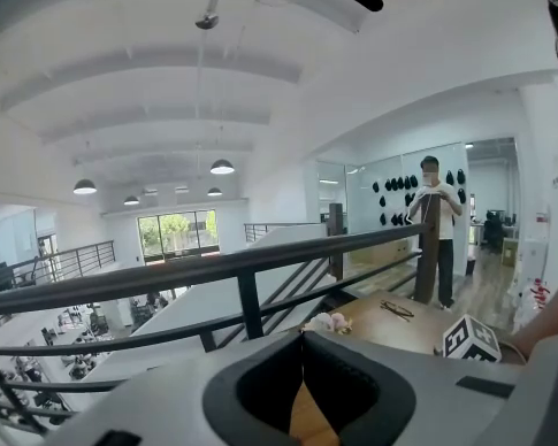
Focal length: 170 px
The distance between the lens and the surface at 320,114 is two hundred fifty-five centimetres.
Of the surface at 366,154 and the surface at 224,258, the one farther from the camera is the surface at 366,154.
Relative to the camera, the surface at 273,327 sits at a depth of two hundred centimetres.
